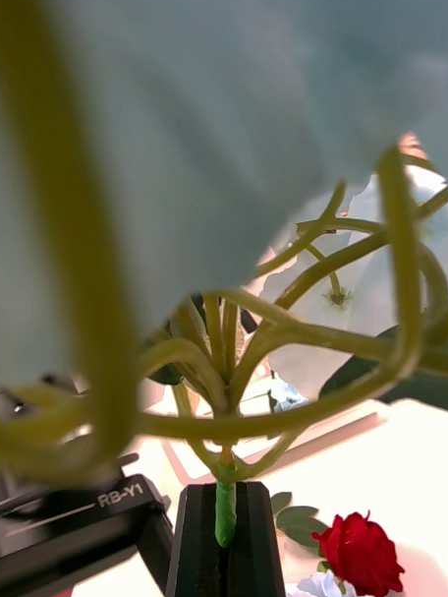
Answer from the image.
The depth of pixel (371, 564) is 374 mm.
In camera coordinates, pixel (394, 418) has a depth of 592 mm.
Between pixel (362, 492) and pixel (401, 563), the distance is 101 mm.
